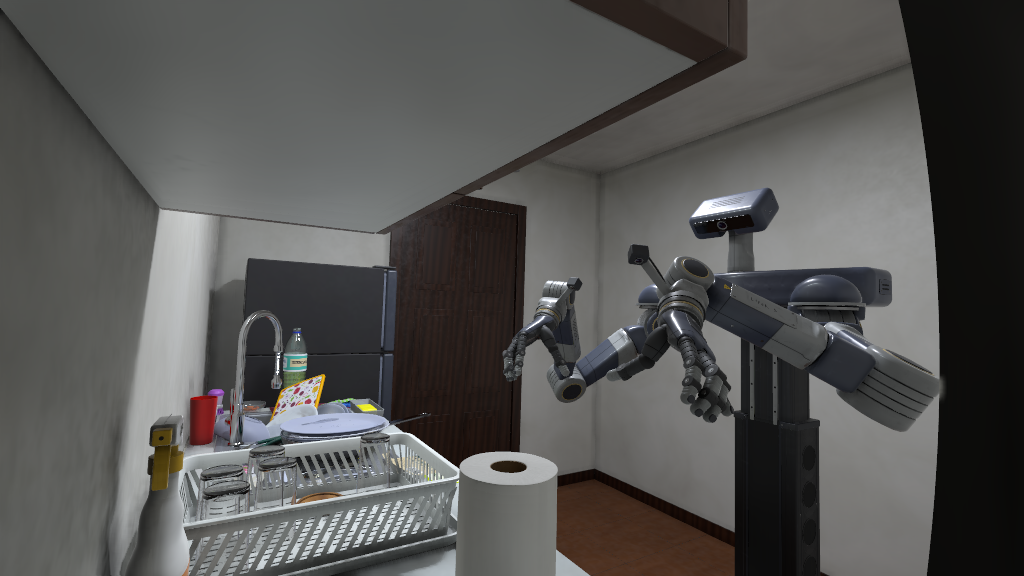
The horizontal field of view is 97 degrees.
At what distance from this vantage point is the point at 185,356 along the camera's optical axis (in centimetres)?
114.8

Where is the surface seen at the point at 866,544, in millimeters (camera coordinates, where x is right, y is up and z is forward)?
(1604, -1161, 2052)

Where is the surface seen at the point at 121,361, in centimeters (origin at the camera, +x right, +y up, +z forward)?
(-43.2, -8.1, 50.2)

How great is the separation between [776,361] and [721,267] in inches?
69.18

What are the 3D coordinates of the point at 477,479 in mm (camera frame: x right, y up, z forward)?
(-36, -199, 470)

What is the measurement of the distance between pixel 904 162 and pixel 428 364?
2.649 metres

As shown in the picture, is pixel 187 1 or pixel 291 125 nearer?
pixel 187 1

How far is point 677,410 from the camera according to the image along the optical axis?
9.714ft

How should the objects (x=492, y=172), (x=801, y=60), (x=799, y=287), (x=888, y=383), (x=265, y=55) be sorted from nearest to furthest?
(x=265, y=55), (x=492, y=172), (x=888, y=383), (x=799, y=287), (x=801, y=60)

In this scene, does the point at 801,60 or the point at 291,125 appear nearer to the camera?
the point at 291,125

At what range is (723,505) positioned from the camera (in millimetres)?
2651

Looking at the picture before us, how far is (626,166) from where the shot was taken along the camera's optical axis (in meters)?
3.483

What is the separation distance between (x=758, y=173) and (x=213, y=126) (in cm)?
281.5

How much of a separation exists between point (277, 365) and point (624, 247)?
2.616 metres

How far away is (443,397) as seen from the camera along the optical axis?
9.663ft

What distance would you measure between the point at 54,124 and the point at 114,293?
0.226 metres

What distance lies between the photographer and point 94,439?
1.378 ft

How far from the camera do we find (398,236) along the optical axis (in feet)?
9.214

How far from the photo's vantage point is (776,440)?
3.669 feet

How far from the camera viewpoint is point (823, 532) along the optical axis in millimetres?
2201

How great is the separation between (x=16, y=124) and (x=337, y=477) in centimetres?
101.1

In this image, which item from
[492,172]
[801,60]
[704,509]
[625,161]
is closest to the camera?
[492,172]

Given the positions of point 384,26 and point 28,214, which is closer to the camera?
point 384,26
